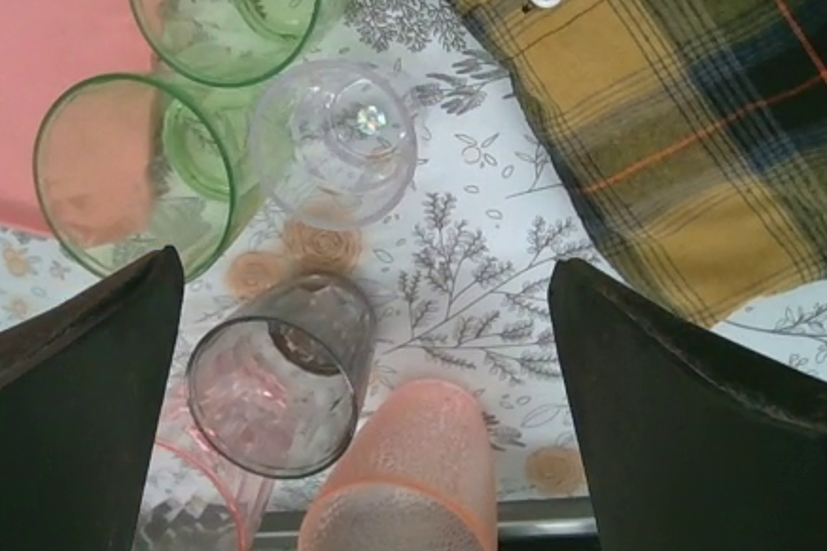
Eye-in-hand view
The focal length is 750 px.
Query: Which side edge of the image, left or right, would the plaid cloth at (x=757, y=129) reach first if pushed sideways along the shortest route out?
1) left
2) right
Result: 2)
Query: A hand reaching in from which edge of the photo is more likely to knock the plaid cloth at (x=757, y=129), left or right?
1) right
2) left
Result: 1)
